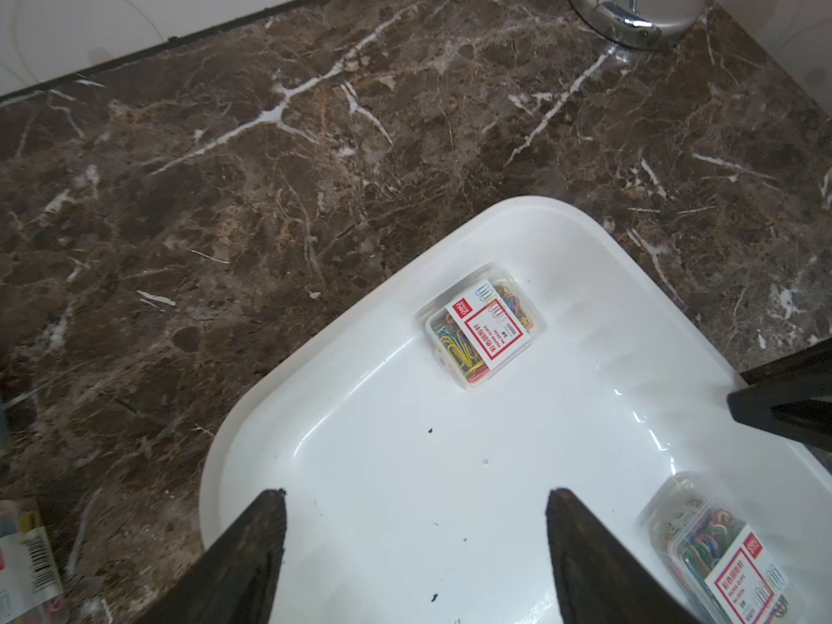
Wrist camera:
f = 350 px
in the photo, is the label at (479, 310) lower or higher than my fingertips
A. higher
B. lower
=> A. higher
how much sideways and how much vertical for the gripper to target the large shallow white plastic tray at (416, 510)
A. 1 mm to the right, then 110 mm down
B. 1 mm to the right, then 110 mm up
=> A. 1 mm to the right, then 110 mm down
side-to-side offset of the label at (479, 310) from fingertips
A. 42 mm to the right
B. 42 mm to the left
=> A. 42 mm to the right
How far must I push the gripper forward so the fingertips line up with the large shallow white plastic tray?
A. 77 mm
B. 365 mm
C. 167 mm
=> A. 77 mm
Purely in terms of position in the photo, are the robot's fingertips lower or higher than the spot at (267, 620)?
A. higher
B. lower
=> A. higher
